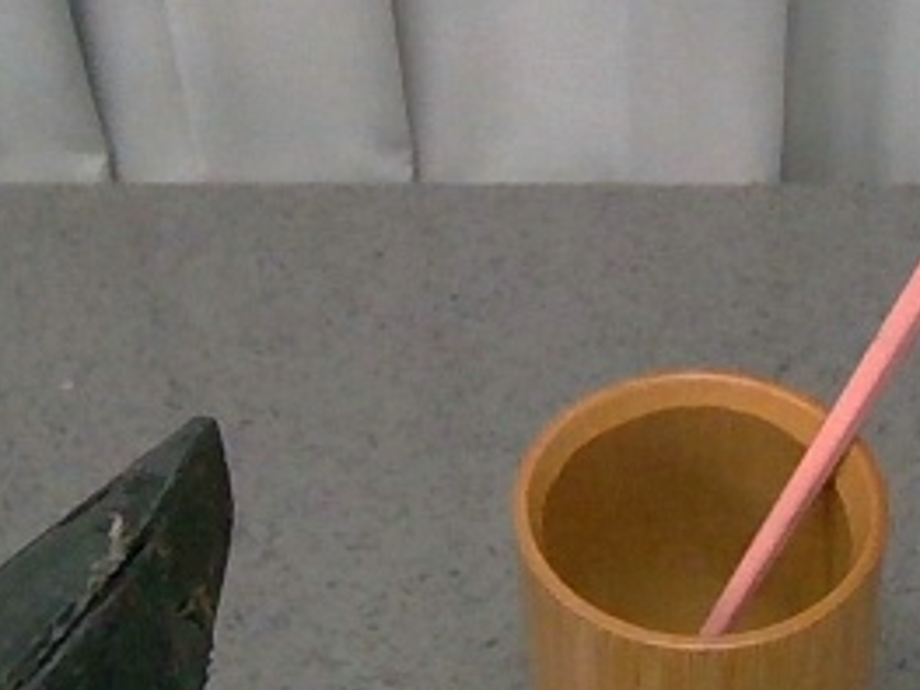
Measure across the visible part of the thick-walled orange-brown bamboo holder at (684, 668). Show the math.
Real size: about 7.1 cm
Opposite edges: (533, 668), (869, 668)
Size in the image = 869 - 533 = 336 px
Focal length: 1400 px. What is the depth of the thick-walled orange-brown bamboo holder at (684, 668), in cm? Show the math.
Depth = focal length * real size / size in the image = 1400 * 7.1 / 336 = 29.6 cm
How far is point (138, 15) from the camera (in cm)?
60.7
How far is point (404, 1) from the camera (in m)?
0.62
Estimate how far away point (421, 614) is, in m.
0.43
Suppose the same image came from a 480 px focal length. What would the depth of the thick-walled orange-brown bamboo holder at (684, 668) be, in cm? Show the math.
Depth = focal length * real size / size in the image = 480 * 7.1 / 336 = 10.1 cm
